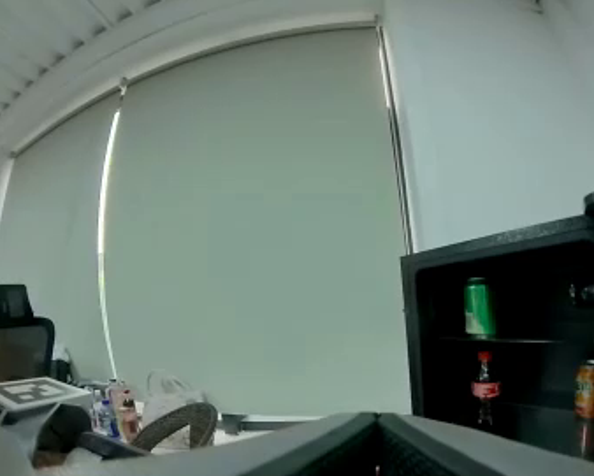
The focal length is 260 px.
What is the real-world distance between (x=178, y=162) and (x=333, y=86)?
0.862 metres

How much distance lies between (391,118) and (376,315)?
0.915 metres

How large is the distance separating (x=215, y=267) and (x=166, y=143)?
77.6cm

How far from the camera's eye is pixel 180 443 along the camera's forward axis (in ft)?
2.806

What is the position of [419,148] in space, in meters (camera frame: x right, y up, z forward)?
(0.433, 0.348, 0.904)

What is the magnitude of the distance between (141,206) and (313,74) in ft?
3.646

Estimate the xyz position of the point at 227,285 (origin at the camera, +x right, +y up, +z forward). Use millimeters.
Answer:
(-308, -201, 1186)

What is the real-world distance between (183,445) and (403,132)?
5.006 feet

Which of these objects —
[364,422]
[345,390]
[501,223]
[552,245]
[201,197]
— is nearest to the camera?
[364,422]

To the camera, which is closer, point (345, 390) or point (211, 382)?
point (345, 390)

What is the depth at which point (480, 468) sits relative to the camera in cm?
4.2

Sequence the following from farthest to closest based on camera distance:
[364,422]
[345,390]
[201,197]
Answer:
[201,197] → [345,390] → [364,422]

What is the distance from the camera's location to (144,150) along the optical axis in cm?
149.6

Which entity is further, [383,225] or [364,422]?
[383,225]

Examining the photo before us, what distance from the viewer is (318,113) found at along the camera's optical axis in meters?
1.265

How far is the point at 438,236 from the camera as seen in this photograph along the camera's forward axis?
81.3cm

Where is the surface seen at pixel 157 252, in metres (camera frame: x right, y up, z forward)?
(-0.695, -0.055, 1.326)

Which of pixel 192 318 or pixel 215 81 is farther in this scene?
pixel 215 81

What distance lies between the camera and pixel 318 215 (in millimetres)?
1145

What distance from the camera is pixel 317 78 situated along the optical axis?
132.4 cm

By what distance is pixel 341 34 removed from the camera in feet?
4.539

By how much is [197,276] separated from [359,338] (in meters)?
0.772

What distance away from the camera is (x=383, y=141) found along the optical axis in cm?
115.6
